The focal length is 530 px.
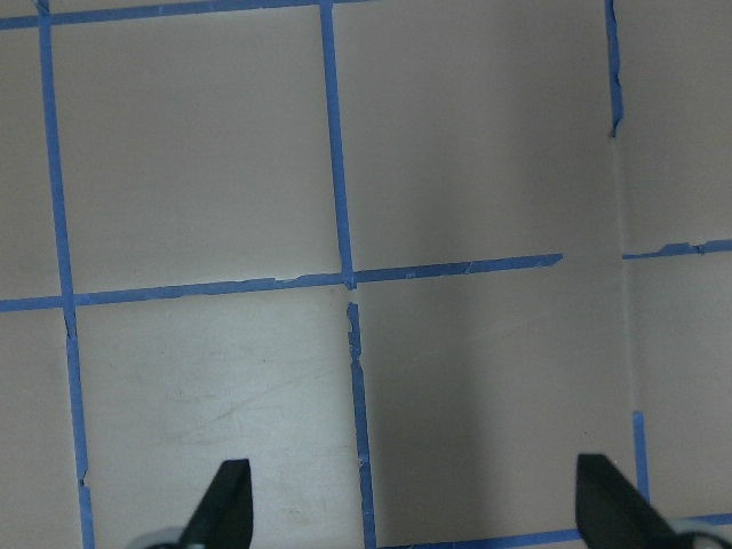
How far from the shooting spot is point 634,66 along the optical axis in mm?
457

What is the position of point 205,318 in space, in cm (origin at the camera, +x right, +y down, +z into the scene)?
(-14.0, 3.6, 45.4)

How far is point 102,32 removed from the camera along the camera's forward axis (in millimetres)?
449

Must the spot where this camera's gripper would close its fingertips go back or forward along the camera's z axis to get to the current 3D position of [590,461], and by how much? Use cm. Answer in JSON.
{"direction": "back", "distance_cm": 2.0}

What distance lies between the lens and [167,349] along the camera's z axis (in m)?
0.454

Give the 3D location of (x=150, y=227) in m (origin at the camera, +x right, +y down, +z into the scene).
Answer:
(-0.186, -0.042, 0.452)

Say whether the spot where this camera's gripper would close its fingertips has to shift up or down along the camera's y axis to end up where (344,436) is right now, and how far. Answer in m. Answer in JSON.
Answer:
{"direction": "down", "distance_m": 0.080}

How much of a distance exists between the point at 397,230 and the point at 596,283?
0.178 meters

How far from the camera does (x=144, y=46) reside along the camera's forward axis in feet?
1.475

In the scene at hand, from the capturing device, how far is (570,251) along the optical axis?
458mm

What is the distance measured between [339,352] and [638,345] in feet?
0.853

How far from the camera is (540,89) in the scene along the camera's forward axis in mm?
456

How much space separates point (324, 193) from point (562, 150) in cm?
20.8

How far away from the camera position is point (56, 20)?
0.448 m

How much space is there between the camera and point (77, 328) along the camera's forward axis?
0.452 m

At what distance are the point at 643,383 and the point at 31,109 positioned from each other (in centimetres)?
57.6

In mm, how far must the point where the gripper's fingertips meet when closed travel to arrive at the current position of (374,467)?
316

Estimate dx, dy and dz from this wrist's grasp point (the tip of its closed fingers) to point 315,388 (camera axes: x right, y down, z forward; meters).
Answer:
(-0.059, 0.039, 0.296)

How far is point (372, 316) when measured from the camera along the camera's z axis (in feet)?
1.496

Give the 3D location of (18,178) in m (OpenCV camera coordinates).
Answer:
(-0.298, -0.083, 0.450)

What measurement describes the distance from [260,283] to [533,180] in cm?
25.1

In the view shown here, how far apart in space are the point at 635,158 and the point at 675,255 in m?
0.091
